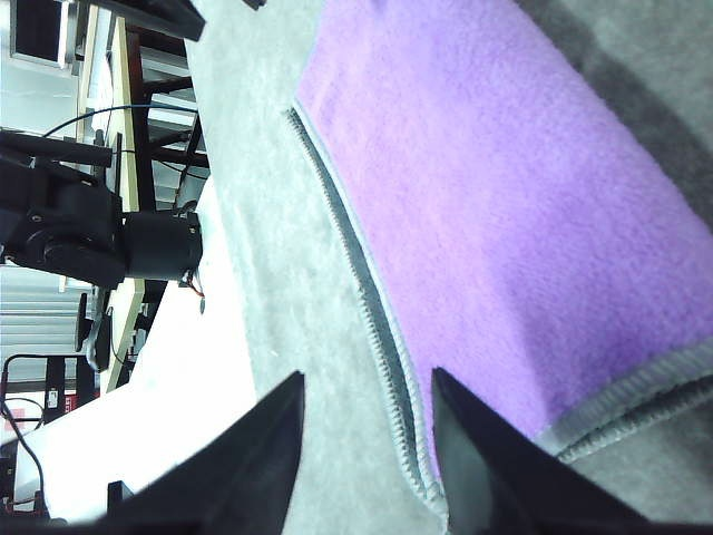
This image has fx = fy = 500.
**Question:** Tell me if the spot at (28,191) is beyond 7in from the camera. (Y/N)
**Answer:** Y

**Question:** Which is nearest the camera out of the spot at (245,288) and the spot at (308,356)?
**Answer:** spot at (308,356)

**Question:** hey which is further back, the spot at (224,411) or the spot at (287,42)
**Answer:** spot at (224,411)

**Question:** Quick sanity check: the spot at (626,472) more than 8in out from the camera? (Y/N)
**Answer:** N

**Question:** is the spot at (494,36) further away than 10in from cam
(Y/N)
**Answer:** N

